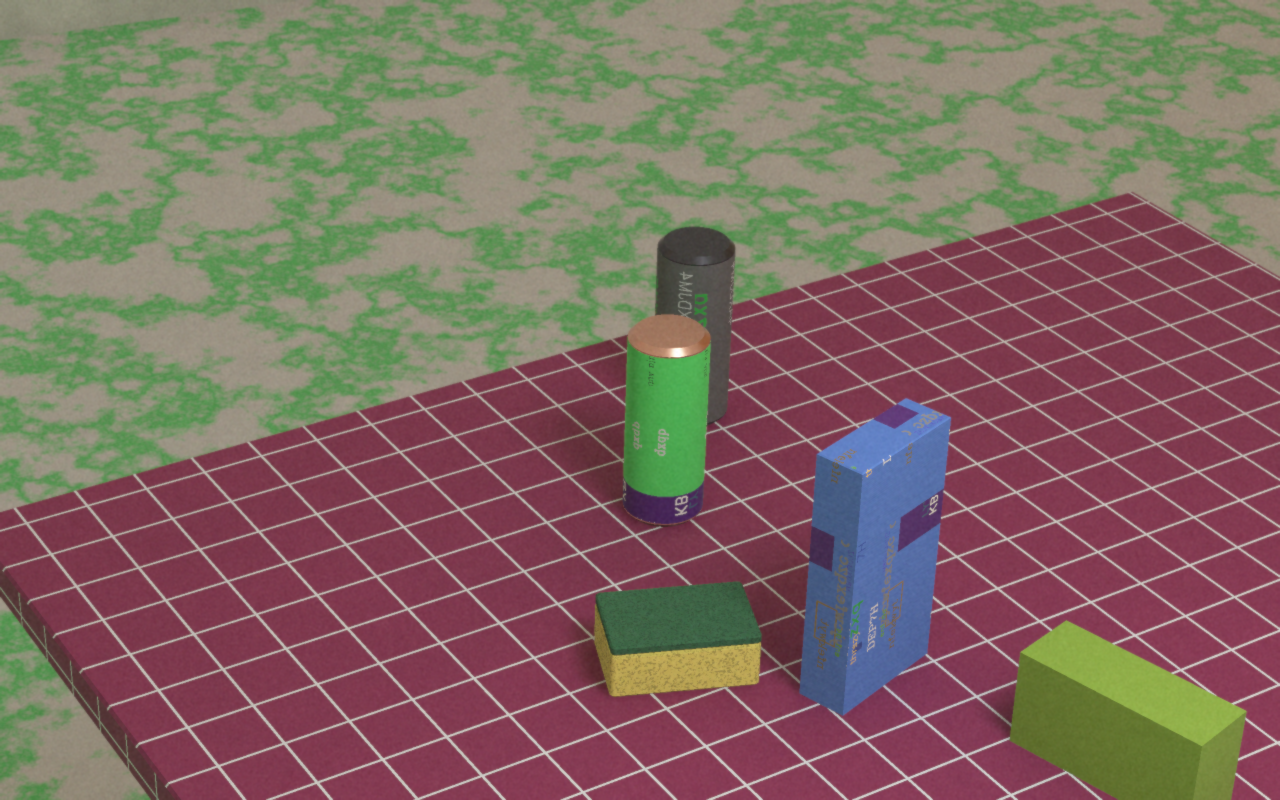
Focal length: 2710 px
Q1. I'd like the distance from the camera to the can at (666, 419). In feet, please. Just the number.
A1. 5.7

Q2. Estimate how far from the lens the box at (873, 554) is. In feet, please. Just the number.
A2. 5.1

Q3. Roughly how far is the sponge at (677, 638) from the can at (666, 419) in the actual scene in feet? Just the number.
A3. 0.6

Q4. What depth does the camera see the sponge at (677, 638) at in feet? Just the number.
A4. 5.3

